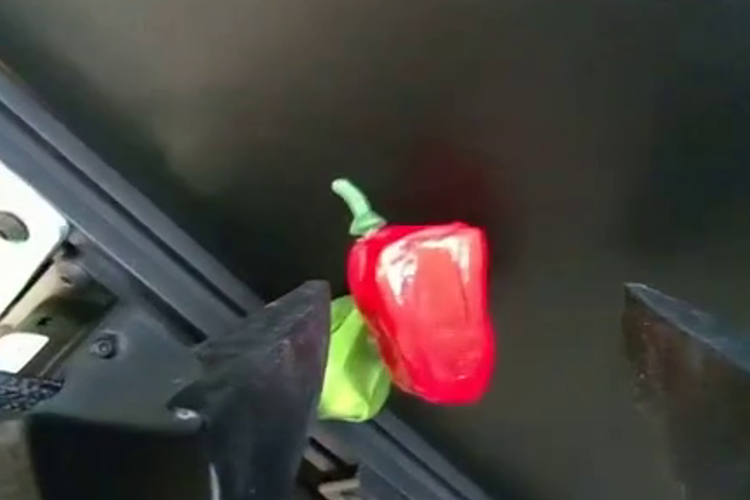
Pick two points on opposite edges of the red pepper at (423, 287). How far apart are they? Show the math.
Physical span ≈ 2.7 cm
Edge pixels: (354, 299), (484, 278)
Span in pixels = sqrt((484 - 354)^2 + (299 - 278)^2) = 132 px
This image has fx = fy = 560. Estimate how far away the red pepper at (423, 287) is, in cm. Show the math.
Distance = focal length * physical span / span in pixels = 560 * 2.7 / 132 = 11.5 cm
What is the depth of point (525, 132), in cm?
11.3
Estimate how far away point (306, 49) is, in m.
0.114
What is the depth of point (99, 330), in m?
0.132
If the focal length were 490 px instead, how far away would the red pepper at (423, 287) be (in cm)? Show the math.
Distance = focal length * physical span / span in pixels = 490 * 2.7 / 132 = 10.0 cm
